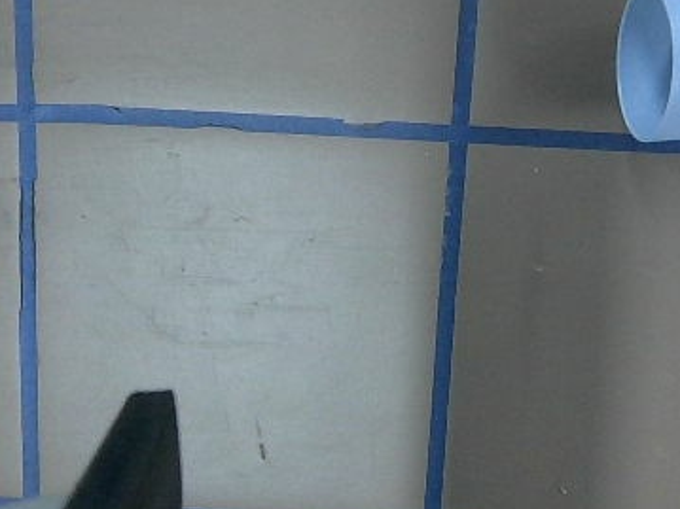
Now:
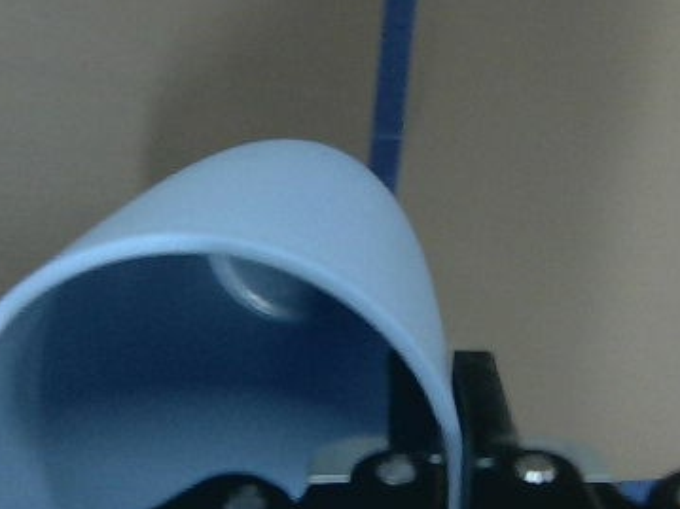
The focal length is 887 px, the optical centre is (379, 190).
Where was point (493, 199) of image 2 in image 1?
out of view
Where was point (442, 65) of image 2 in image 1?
out of view
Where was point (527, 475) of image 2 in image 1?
on the gripper
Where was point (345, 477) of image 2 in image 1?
on the gripper
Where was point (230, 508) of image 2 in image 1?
on the gripper
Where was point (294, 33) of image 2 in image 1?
out of view
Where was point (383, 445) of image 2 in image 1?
on the gripper
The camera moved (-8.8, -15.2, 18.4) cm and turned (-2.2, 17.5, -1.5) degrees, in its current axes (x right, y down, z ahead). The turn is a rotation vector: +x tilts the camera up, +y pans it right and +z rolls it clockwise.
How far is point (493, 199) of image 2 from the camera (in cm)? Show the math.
In image 1: out of view, so can't triangulate
Depth by eye ≈ 27.9 cm
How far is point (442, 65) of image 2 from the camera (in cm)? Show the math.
In image 1: out of view, so can't triangulate
Depth by eye ≈ 26.4 cm
